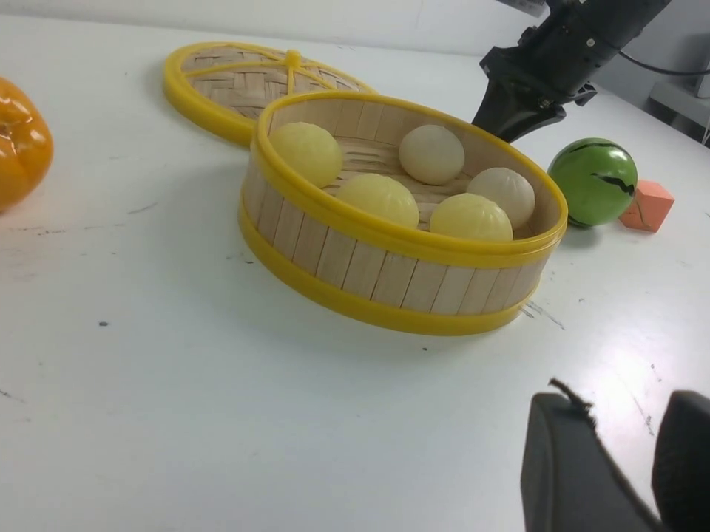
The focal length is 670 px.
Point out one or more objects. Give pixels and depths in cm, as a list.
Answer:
- steamer basket (401, 243): 37.2 cm

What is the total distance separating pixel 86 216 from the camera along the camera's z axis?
0.410 metres

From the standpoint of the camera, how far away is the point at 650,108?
1.355 m

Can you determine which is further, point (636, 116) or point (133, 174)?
point (636, 116)

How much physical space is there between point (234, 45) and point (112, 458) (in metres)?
0.491

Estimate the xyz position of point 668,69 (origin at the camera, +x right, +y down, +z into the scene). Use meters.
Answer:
(0.611, -0.383, 1.308)

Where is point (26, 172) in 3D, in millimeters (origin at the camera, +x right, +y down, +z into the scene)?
(-180, -51, 370)

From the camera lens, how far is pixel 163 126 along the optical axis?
21.25 inches

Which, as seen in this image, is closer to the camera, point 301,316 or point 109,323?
point 109,323

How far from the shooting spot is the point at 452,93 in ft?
2.718

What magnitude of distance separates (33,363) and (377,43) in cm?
71.5

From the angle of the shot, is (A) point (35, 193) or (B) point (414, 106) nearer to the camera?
(A) point (35, 193)

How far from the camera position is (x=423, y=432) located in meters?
0.339

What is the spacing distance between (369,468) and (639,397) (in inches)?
7.79

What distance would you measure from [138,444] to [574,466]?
23.7 cm

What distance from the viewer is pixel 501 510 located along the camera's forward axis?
0.312m

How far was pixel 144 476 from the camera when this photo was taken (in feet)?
0.906

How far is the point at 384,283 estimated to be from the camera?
1.274 feet
